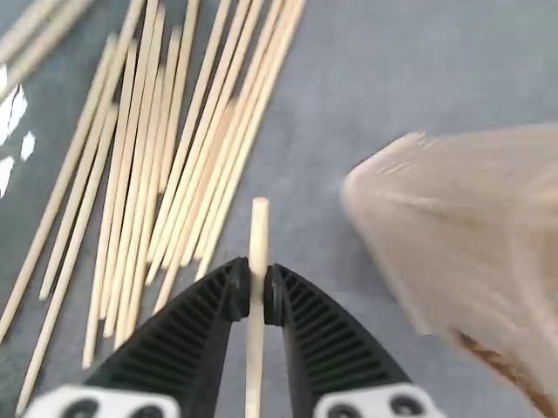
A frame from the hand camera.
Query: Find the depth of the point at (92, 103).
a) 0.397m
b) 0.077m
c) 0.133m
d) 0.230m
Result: d)
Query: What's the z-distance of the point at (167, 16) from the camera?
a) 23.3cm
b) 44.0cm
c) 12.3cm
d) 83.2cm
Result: a)
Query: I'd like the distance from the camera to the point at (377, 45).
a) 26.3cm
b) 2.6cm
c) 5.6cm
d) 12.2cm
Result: a)
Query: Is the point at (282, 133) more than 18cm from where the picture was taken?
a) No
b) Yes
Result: b)
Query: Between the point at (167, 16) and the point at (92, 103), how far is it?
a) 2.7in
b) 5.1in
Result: a)
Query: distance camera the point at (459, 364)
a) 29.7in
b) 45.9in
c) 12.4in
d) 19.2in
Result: c)
